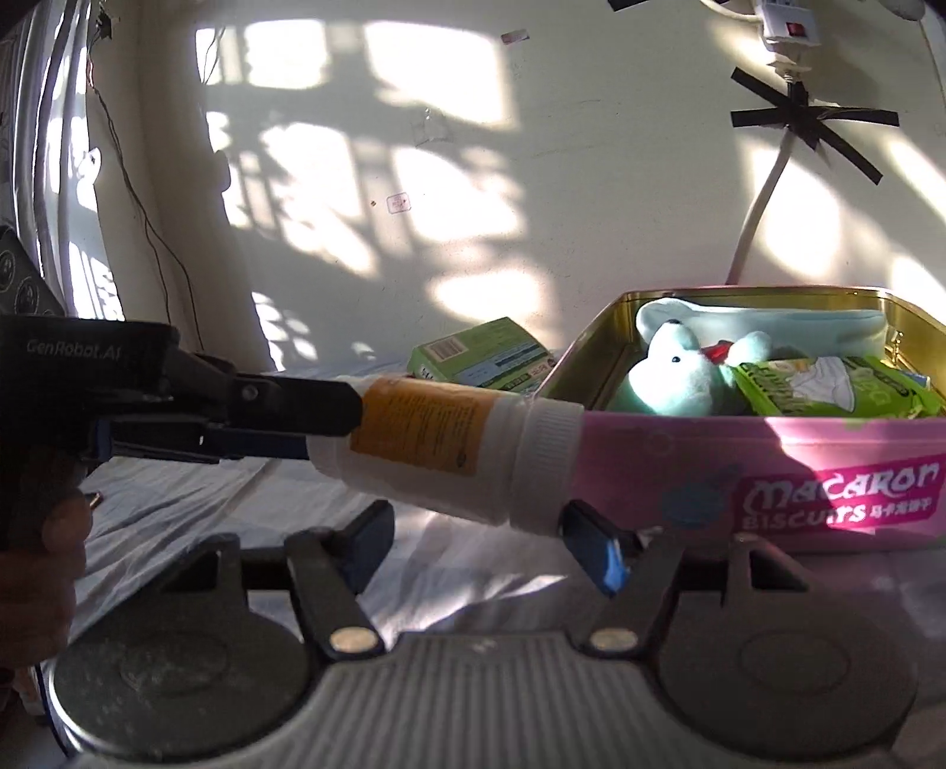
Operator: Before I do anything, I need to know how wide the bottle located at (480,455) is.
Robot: Just about 4.3 cm.
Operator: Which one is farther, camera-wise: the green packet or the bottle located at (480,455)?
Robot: The more distant is the green packet.
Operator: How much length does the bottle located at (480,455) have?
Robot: About 7.4 cm, I think.
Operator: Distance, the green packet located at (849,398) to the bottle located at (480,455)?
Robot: My estimate is 20.5 cm.
